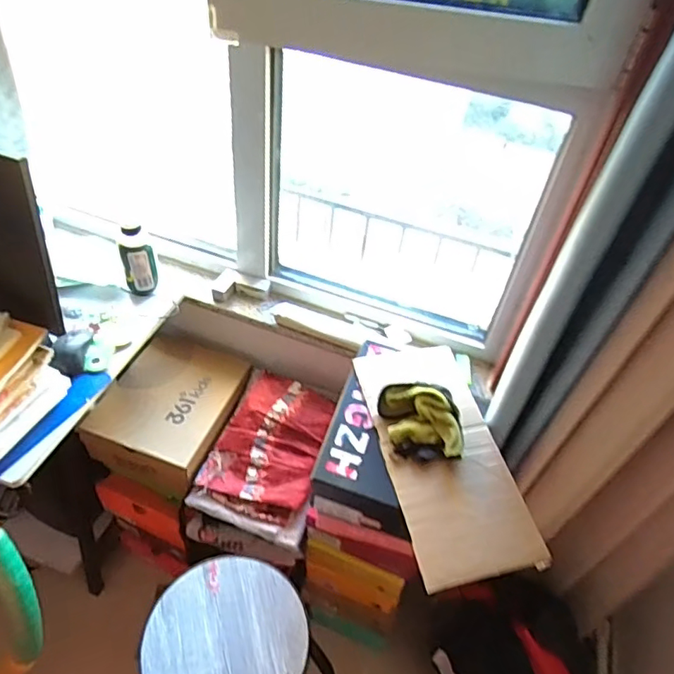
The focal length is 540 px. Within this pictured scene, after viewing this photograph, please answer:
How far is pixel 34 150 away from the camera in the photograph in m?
1.243

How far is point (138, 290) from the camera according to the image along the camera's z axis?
111.2cm

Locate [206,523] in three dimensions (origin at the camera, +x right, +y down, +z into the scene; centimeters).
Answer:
(-27.7, 39.7, 114.2)

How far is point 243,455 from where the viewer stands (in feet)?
3.629

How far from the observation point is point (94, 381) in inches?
37.66

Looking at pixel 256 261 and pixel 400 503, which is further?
pixel 256 261

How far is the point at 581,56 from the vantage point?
0.727 metres

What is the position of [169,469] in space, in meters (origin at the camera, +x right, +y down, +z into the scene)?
(-0.334, 0.264, 1.070)

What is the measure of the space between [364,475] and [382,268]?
4.311ft

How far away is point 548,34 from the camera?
2.429 ft

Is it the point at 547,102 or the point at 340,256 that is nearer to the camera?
the point at 547,102

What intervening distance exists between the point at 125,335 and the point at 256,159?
43.1 centimetres

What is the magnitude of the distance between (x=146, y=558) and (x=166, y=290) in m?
0.763

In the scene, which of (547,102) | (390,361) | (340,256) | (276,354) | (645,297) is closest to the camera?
(645,297)

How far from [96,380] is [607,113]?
919 mm

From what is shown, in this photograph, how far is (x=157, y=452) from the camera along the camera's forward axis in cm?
107.0

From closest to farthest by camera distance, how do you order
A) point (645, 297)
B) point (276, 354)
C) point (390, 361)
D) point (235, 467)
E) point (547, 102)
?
point (645, 297) < point (547, 102) < point (390, 361) < point (235, 467) < point (276, 354)

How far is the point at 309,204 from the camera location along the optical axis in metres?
2.113

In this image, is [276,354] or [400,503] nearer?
[400,503]

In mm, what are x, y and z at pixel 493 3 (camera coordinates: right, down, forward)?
(223, -476, 766)

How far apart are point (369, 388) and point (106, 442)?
1.840 feet

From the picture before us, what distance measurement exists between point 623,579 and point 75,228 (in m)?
1.569

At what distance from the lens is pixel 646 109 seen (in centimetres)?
55.3
